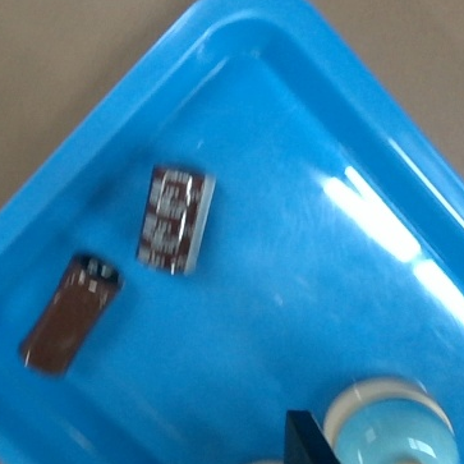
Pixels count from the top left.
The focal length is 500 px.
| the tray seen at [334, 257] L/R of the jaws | right |
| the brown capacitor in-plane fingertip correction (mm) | 38 to the left; 24 up |
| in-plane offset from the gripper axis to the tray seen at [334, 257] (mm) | 93 to the right; 51 up |
